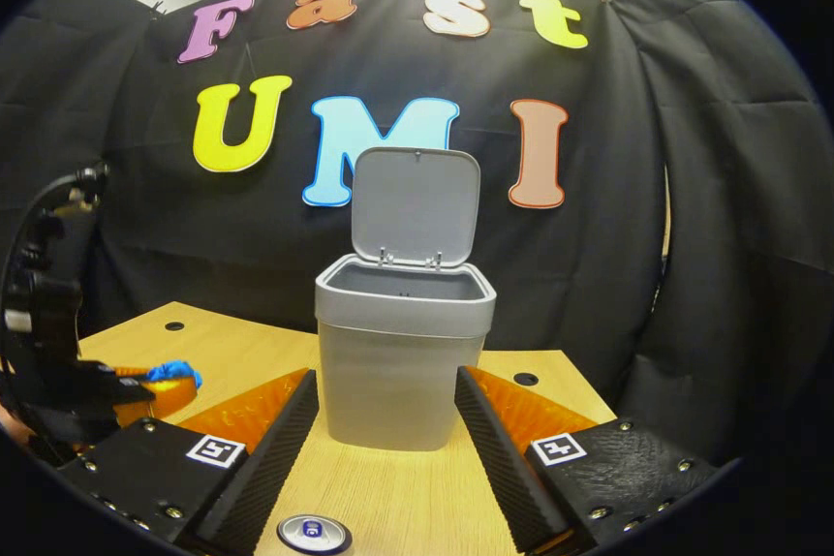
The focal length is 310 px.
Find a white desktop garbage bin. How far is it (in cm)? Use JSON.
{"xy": [376, 336], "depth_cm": 31.0}
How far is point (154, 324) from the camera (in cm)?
59.0
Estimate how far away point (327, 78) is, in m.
0.667
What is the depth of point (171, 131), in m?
0.705
